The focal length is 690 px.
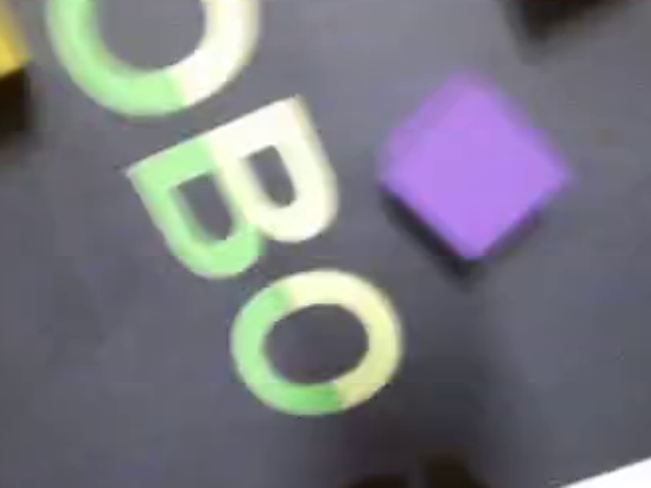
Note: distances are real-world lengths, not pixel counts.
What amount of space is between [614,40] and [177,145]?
0.300 ft

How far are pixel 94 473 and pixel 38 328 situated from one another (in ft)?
0.134

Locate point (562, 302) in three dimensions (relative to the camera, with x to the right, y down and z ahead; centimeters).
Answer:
(5.4, 1.3, 15.7)

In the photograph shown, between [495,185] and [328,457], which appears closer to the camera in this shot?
[495,185]

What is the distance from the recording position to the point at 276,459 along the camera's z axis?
173mm

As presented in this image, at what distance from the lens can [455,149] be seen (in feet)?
0.396

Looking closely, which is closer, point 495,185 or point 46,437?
point 495,185

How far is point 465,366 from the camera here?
16.3cm

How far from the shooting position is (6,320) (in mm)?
162

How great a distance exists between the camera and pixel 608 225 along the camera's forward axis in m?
0.150

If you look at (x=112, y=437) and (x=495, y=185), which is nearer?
(x=495, y=185)

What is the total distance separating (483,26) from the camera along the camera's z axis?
0.440ft

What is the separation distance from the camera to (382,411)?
168mm

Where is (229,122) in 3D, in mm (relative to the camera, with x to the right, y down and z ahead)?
(-20, -25, 142)

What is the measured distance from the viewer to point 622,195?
0.147 meters

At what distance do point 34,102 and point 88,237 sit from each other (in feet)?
0.102

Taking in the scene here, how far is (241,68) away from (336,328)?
0.205ft

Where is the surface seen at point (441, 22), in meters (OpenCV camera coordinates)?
(0.023, -0.044, 0.134)

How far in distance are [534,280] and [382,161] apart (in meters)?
0.045

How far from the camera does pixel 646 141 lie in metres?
0.143

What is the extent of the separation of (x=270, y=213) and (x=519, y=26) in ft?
0.210
